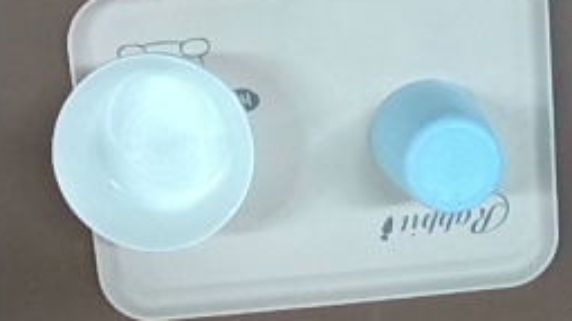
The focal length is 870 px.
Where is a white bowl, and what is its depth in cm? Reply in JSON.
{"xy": [151, 131], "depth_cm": 55.2}
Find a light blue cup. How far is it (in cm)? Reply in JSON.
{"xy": [434, 147], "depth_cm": 46.4}
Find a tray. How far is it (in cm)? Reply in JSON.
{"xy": [310, 48], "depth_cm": 56.1}
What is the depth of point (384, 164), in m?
0.544
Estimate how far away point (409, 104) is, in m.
0.523
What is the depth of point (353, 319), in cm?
59.3
